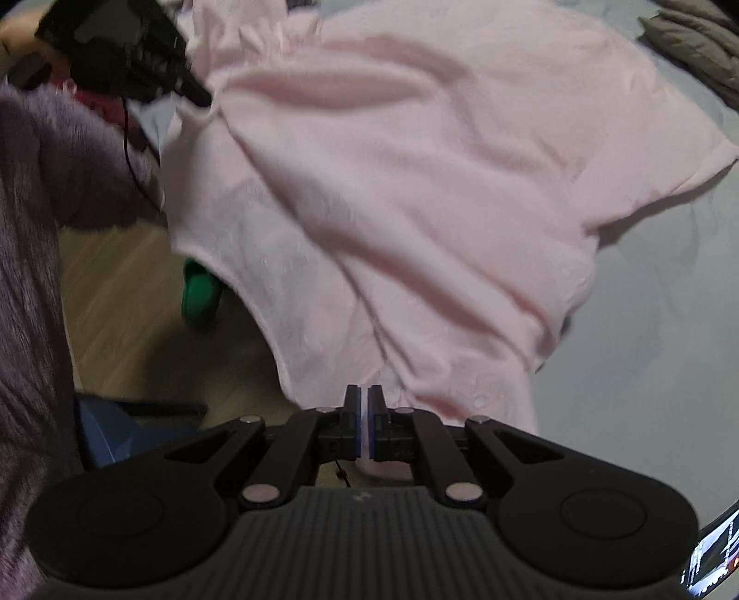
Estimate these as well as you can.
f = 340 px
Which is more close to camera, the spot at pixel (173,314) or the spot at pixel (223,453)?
spot at pixel (223,453)
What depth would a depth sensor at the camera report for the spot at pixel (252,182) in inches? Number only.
9.8
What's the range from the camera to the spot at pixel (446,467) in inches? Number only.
2.6
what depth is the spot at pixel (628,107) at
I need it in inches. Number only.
8.7
